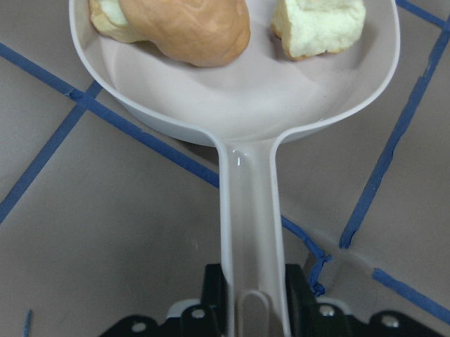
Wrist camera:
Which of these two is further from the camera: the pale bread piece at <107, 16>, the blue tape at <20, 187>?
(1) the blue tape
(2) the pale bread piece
1
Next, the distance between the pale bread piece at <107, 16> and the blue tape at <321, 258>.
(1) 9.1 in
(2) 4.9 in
1
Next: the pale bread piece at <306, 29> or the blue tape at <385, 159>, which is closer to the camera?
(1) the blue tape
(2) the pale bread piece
2
